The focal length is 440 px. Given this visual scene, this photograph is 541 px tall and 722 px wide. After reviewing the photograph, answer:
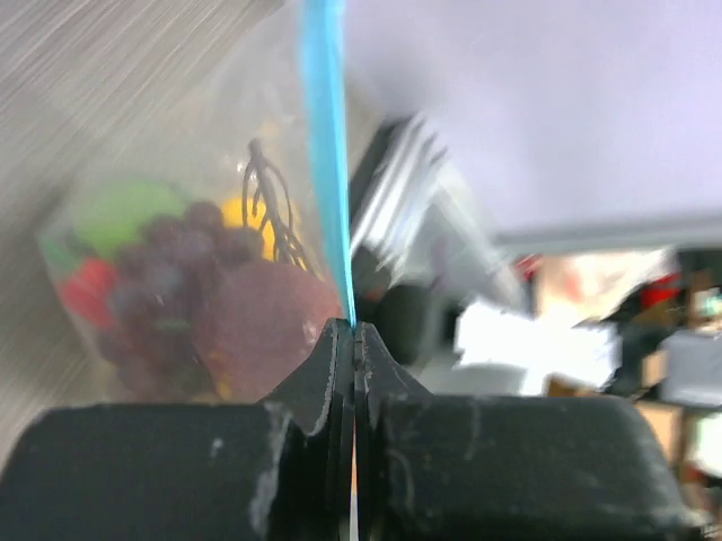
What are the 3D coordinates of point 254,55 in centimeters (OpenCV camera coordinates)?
(-10.9, -22.0, 44.5)

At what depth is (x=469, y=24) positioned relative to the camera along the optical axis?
478 millimetres

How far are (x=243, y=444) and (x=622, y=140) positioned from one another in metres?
0.619

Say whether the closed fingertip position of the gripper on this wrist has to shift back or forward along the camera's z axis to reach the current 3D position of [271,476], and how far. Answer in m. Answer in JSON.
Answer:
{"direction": "back", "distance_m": 0.117}

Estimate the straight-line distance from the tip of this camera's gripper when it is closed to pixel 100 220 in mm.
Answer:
277

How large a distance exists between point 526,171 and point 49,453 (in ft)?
2.210

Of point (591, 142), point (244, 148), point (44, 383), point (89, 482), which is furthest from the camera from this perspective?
point (591, 142)

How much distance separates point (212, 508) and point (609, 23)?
1.755ft

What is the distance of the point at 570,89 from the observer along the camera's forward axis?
50.0 centimetres

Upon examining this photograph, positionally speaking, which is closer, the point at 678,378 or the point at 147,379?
the point at 147,379

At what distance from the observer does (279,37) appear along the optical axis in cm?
46.7

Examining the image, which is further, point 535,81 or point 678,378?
point 535,81

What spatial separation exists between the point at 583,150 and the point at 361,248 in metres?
0.314

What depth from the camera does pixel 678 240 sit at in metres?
0.594

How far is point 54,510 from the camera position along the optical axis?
0.096 feet

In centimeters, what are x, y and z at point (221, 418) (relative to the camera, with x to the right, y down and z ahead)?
(-1.1, 1.1, 3.3)

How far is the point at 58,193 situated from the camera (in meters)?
0.320

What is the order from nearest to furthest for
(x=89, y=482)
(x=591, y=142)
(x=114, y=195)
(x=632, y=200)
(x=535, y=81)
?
(x=89, y=482) < (x=114, y=195) < (x=535, y=81) < (x=591, y=142) < (x=632, y=200)

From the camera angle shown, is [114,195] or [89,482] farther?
[114,195]

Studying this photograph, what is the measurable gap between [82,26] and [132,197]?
0.133 m

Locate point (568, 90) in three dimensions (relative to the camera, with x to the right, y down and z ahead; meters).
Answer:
(0.236, -0.209, 0.502)

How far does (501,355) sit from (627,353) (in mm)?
169

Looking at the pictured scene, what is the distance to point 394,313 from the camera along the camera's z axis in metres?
0.413

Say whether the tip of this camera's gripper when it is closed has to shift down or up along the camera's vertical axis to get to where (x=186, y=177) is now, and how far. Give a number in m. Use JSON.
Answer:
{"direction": "up", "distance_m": 0.101}

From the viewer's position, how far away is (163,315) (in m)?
0.329

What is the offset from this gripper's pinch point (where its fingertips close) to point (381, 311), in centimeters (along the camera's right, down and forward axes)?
(2.2, 1.9, 27.6)

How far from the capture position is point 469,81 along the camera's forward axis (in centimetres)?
54.0
